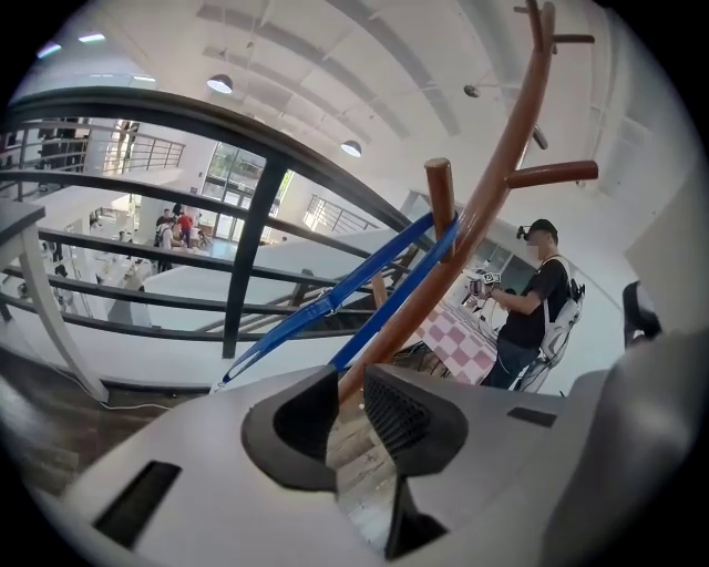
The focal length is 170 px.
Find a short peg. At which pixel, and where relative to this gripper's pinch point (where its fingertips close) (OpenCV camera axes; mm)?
[441,188], offset (59, -124, -6)

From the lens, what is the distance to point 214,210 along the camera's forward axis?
13.61 inches

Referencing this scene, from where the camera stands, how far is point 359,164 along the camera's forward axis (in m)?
4.56

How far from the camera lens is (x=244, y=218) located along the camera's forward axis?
38.7cm

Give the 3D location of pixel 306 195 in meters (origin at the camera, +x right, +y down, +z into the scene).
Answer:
(-1.627, -3.297, 5.687)

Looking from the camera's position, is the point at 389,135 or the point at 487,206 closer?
the point at 487,206

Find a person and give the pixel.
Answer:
[537,299]

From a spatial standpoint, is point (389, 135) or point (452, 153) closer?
point (452, 153)

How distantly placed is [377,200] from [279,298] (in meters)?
2.19

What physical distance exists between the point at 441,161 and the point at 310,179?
1.411 feet

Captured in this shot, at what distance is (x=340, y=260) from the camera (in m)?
2.56

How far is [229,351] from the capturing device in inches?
24.22

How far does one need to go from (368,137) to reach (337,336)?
562.0 cm

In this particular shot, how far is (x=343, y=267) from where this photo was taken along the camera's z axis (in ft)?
8.73

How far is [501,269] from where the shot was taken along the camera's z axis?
3267 millimetres

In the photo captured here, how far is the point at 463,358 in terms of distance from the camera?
0.68 meters

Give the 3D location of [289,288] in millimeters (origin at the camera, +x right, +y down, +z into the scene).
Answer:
(-888, 69, 2374)
